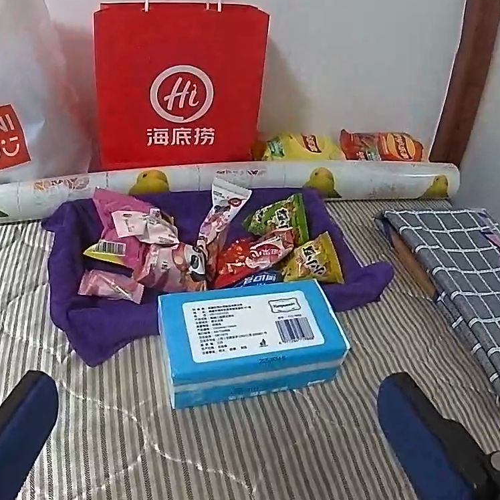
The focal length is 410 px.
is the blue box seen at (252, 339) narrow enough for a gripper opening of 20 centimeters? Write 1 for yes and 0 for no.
1
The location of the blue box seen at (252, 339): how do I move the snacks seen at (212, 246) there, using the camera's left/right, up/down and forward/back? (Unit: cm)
right by 3.5 centimeters; down by 8.2 centimeters; back by 10.6 centimeters
